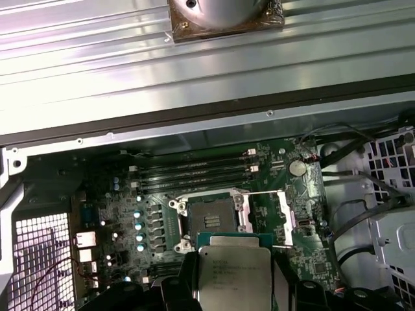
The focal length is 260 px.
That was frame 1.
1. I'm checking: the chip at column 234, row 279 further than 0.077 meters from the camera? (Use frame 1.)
Yep
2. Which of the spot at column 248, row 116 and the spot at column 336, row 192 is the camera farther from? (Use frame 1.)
The spot at column 336, row 192 is more distant.
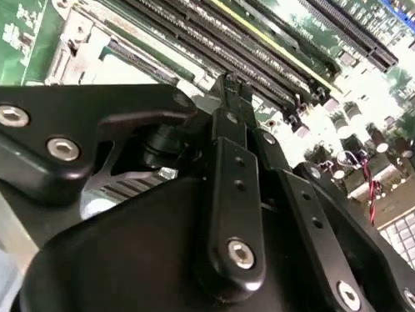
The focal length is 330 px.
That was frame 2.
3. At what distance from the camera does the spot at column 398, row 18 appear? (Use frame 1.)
Depth: 0.351 meters.
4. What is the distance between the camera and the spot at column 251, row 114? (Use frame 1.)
About 0.179 meters.
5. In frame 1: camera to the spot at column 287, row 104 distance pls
I'd say 0.178 meters.
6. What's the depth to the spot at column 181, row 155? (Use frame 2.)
About 0.120 meters.
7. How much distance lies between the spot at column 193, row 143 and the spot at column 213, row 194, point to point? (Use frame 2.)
Straight line: 0.041 meters.
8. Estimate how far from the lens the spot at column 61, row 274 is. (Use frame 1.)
The spot at column 61, row 274 sits about 0.277 meters away.
